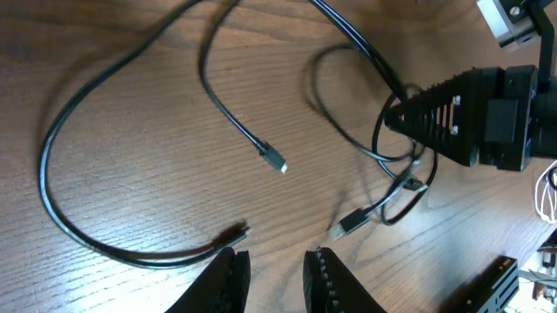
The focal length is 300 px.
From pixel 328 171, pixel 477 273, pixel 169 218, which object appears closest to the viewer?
pixel 169 218

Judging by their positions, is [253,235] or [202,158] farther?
[253,235]

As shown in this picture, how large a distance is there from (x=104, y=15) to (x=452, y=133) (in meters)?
0.25

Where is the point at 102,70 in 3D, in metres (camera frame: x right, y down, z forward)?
(-0.108, -0.053, 0.185)

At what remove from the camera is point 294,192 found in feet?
0.89

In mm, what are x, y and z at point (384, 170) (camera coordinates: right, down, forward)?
(118, 16, 338)

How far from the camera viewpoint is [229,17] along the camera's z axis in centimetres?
22.9

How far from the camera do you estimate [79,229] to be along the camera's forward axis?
182 mm

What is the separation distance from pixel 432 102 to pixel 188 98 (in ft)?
0.60

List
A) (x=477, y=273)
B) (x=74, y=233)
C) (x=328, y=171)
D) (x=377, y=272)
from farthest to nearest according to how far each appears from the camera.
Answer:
(x=477, y=273), (x=377, y=272), (x=328, y=171), (x=74, y=233)

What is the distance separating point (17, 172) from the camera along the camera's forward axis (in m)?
0.16

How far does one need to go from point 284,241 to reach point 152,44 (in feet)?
0.61

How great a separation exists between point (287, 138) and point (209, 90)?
0.08m

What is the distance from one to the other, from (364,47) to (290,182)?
0.16m

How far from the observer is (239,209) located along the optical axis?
241mm

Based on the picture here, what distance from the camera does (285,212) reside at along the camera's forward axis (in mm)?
265

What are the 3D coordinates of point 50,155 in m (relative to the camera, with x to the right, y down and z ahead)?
(-0.131, -0.001, 0.172)

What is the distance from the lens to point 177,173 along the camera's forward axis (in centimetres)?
21.3

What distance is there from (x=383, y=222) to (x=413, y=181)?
6.0cm

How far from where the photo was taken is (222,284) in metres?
0.07

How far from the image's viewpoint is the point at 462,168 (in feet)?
1.43

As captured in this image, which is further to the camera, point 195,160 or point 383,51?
point 383,51

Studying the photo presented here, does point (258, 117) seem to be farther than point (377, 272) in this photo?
No
